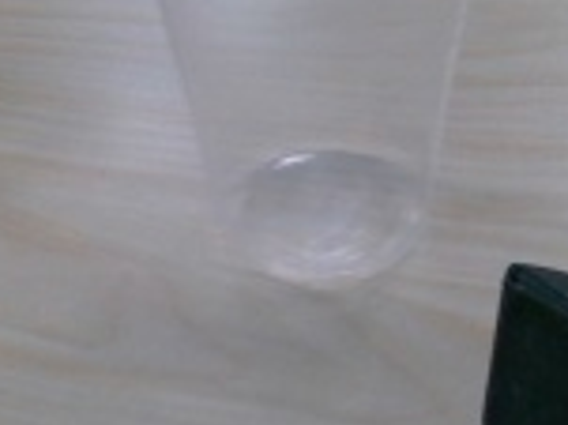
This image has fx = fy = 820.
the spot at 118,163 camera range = 22.7cm
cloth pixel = not in this picture
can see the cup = yes
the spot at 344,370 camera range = 16.8cm
